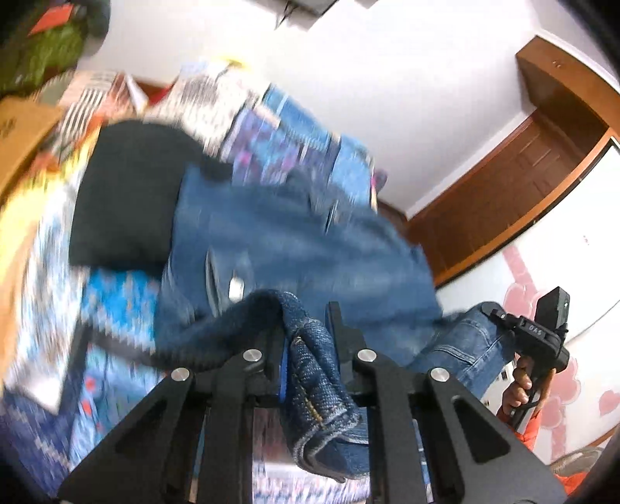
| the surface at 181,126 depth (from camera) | 36.0 cm. |
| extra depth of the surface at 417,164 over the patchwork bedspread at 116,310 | 162.8 cm. |
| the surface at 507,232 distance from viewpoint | 101.7 cm. |
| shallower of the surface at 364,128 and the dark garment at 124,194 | The dark garment at 124,194. |
